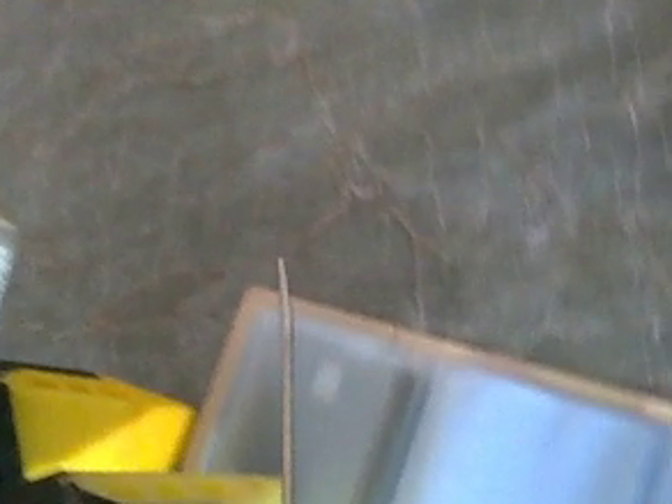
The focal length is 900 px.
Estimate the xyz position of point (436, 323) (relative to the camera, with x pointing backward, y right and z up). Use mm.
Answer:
(-242, 27, -19)

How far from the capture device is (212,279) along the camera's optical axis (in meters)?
0.305

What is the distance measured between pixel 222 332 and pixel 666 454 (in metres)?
0.151

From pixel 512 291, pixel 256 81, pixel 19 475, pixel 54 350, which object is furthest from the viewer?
pixel 54 350

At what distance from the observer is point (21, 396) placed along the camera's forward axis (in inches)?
9.91

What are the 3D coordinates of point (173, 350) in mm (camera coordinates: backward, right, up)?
(-306, -56, -34)

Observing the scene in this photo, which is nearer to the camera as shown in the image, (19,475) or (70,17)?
(19,475)

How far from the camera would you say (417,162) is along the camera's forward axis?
0.263m

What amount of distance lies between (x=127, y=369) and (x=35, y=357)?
6.3 cm

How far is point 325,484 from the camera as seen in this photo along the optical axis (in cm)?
23.6

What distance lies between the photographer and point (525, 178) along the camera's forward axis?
23.7 centimetres

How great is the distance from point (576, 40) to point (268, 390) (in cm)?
12.7

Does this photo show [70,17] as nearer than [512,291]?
No

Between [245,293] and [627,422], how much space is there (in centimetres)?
13.7

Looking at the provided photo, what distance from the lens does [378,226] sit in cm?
26.4

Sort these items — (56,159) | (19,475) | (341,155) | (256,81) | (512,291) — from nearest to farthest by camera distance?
1. (512,291)
2. (19,475)
3. (341,155)
4. (256,81)
5. (56,159)

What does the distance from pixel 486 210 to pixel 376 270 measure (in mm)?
37

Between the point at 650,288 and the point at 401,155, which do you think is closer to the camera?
the point at 650,288

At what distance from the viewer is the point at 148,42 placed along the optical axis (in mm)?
373

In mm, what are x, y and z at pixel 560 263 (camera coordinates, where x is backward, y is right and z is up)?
(-223, 55, -3)

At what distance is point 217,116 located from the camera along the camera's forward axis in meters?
0.329

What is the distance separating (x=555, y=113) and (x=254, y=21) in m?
0.136

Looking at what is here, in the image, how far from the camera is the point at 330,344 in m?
0.250
